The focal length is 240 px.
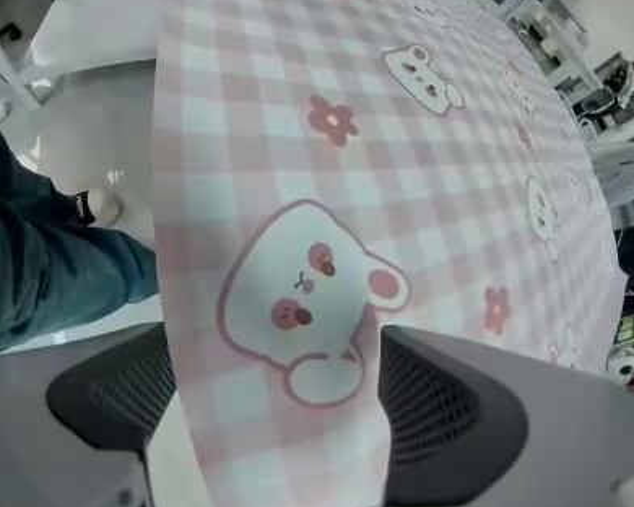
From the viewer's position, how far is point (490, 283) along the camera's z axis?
164 mm

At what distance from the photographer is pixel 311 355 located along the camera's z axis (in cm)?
11.4

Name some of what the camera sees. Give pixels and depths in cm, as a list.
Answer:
- cloth (286,351): 10.6 cm

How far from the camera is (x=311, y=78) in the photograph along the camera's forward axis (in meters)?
0.131

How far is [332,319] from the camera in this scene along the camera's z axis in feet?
0.414

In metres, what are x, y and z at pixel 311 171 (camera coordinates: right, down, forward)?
(-0.002, -0.042, 0.121)

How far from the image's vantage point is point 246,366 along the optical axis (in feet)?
0.301

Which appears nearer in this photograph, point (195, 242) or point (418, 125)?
point (195, 242)

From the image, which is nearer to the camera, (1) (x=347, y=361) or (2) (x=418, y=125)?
(1) (x=347, y=361)

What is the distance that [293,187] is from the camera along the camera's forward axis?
0.116 m

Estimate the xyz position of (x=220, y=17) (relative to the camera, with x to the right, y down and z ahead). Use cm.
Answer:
(-6.2, -16.0, 11.1)

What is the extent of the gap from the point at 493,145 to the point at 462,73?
92mm

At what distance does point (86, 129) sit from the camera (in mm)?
583

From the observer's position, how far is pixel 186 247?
0.304 feet

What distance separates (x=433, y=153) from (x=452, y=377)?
0.502 feet

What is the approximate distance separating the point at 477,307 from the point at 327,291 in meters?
0.106

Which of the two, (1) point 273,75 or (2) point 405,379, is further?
(1) point 273,75

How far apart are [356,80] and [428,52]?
0.128 m
